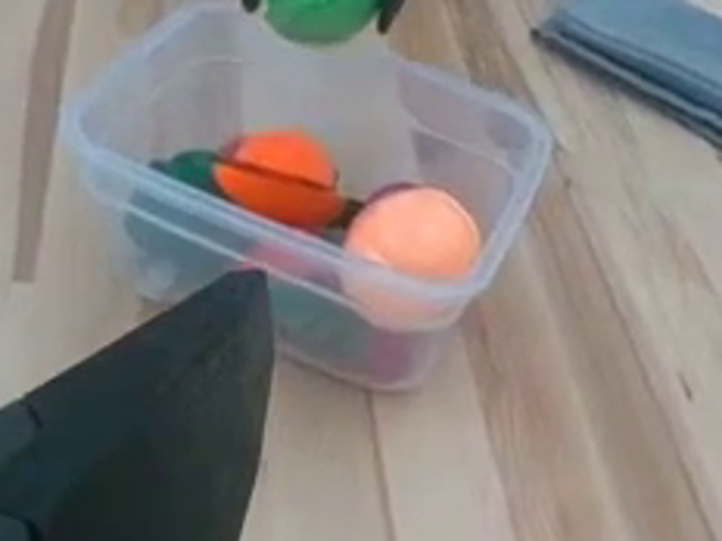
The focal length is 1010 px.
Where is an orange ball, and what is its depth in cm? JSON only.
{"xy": [272, 172], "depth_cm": 39.3}
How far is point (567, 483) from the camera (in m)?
0.39
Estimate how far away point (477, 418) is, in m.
0.41
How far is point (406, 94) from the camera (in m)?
0.45
